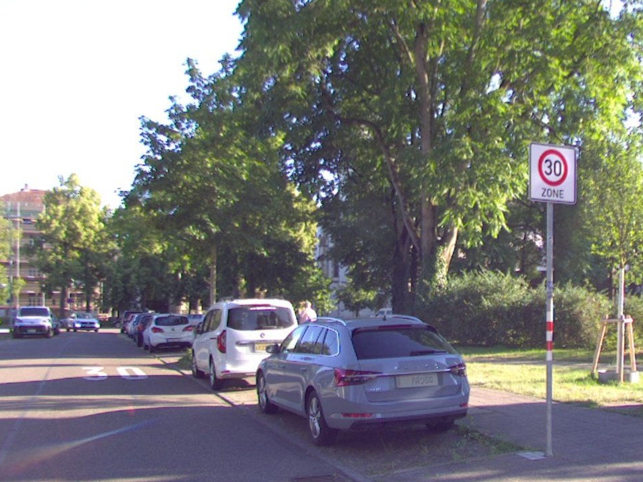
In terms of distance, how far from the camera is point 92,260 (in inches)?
3267

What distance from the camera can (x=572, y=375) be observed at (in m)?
13.7

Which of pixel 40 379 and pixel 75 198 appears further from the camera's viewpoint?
pixel 75 198

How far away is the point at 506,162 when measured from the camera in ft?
68.9

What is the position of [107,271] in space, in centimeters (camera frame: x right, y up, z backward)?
(-2303, -345, -7805)

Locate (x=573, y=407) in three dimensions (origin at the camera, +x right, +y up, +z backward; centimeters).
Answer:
(364, -233, -920)

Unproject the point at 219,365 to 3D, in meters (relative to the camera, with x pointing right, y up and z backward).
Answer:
(-1.95, -2.38, -13.42)

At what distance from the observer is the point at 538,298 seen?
21.8m

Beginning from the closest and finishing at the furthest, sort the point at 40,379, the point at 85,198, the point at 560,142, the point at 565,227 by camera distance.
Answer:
the point at 560,142, the point at 40,379, the point at 565,227, the point at 85,198

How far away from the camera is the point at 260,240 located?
72.2 ft

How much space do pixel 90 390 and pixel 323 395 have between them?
25.5ft

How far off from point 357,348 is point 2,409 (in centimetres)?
676

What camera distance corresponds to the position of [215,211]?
67.5ft

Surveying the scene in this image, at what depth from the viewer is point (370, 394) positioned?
23.2 ft

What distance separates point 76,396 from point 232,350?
9.35 feet

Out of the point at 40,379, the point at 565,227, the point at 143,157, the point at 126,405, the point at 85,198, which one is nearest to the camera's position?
the point at 126,405

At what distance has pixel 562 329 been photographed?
20470 millimetres

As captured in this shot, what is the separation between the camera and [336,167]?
36.5 metres

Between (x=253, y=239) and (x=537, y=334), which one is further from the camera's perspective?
(x=537, y=334)

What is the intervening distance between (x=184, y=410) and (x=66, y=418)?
65.8 inches

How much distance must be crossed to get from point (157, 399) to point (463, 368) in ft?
22.5

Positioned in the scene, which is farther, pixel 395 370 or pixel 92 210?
pixel 92 210

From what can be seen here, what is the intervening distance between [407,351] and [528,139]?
8.39 ft
